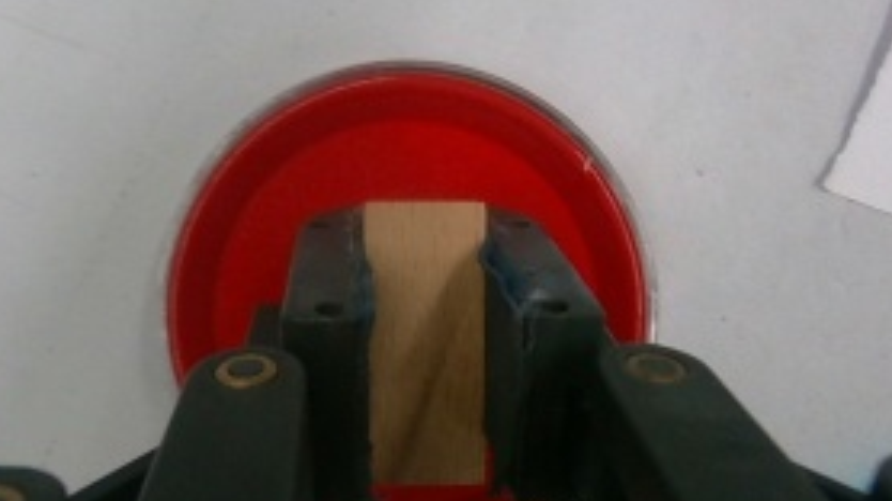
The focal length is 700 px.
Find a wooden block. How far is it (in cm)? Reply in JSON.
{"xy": [421, 236], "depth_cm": 9.3}
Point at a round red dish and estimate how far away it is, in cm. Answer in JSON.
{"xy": [415, 133], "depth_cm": 11.1}
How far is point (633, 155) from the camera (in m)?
0.121
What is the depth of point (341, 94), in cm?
10.9
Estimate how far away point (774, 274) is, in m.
0.121
